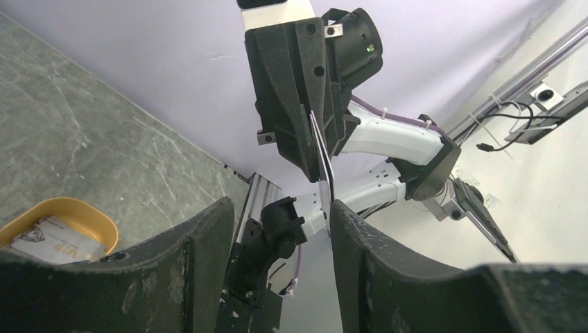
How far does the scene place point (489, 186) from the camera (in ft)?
3.47

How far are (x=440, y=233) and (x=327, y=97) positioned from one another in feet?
3.53

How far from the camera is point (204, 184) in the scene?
25.91 inches

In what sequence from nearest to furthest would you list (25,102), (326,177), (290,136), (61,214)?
(326,177), (290,136), (61,214), (25,102)

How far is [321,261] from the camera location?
29.13 inches

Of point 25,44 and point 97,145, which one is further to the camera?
point 25,44

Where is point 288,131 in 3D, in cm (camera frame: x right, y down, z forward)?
(-0.4, -2.9, 23.7)

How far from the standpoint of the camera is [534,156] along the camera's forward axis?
3.277 ft

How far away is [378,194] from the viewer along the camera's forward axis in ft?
1.69

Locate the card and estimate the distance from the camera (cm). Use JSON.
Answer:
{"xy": [322, 158], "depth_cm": 19.1}

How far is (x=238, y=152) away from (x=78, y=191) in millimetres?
402

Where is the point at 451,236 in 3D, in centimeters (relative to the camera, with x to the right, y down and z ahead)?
(60.2, 25.8, 113.4)

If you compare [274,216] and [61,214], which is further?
[274,216]

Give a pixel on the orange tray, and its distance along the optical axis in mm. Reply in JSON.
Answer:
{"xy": [82, 211], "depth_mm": 404}

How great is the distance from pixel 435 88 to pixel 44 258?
0.82m

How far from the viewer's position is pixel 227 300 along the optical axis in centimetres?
49.4

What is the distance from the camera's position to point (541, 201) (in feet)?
3.60

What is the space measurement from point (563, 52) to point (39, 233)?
97.6cm

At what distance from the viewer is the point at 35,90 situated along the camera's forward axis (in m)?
0.53
